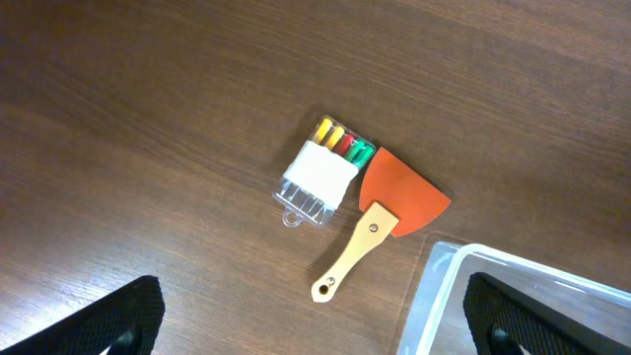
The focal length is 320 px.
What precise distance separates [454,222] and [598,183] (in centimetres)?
16.8

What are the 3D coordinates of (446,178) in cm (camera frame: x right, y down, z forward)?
(15.0, 0.1, 36.9)

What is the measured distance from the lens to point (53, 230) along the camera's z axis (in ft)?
1.30

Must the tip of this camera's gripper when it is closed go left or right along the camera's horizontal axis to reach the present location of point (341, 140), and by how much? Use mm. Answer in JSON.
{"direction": "right", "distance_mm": 30}

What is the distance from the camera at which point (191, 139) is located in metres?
0.39

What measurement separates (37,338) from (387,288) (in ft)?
1.14

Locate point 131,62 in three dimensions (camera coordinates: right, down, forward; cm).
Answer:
(-23.4, -14.7, 40.2)

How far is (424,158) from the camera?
1.220 ft

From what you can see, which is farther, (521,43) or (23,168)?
(23,168)

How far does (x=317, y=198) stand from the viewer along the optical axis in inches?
13.80

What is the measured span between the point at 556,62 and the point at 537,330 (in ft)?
1.37

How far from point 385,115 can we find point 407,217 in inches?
4.75

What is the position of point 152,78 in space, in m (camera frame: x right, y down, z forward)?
(-0.206, -0.125, 0.398)

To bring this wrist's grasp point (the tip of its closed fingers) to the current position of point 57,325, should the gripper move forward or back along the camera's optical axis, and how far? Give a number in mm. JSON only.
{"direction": "back", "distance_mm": 31}

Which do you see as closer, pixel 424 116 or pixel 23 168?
pixel 424 116

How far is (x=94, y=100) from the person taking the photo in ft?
1.32

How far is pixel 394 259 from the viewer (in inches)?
14.47

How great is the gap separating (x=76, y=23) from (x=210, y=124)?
0.23m

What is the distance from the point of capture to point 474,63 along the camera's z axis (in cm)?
37.4

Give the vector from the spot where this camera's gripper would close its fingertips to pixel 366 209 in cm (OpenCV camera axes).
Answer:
(5.7, 0.1, 26.5)

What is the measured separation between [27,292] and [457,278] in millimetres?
521

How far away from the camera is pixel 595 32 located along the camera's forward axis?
36.7 centimetres

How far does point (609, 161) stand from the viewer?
359 mm

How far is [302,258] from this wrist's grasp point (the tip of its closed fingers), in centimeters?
28.6
